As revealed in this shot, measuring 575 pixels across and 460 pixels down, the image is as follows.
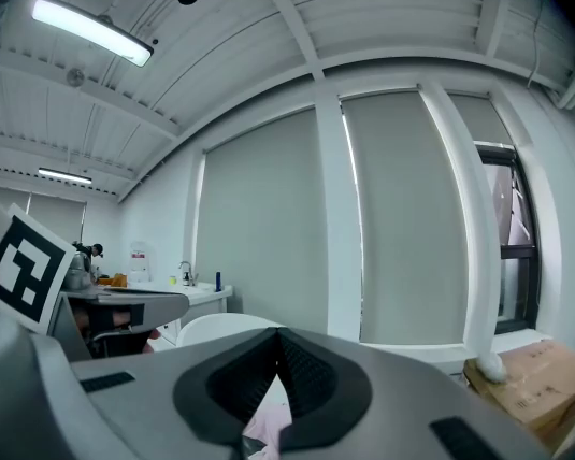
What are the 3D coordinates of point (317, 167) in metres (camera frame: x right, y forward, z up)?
(0.254, 1.332, 0.529)

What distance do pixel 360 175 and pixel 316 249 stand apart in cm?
66.1

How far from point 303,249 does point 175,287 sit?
4.433 feet

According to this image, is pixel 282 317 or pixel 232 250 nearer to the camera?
pixel 282 317

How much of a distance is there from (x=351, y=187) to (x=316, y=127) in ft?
2.538

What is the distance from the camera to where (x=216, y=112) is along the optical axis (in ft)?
5.260

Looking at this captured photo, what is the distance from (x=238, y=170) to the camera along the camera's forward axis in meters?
1.714

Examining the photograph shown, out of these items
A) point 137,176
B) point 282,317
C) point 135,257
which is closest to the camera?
point 282,317

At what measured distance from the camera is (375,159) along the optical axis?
3.774 feet

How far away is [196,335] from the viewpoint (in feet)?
2.368

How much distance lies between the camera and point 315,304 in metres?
1.129

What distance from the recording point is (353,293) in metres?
0.922

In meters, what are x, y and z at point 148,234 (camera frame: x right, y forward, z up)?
(-2.321, 2.197, -0.029)

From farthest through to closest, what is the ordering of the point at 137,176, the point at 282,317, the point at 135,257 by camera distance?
1. the point at 137,176
2. the point at 135,257
3. the point at 282,317

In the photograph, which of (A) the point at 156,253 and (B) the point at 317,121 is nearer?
(B) the point at 317,121

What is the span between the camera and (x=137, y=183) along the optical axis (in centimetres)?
277.6

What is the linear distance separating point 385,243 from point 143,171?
13.160 ft

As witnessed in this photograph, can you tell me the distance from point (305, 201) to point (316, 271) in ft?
1.842

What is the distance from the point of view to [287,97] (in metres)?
1.400

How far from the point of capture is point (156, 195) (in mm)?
2286

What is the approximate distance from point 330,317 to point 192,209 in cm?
191.6

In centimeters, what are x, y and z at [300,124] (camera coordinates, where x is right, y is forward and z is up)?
(13.8, 149.0, 105.4)

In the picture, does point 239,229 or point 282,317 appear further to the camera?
point 239,229
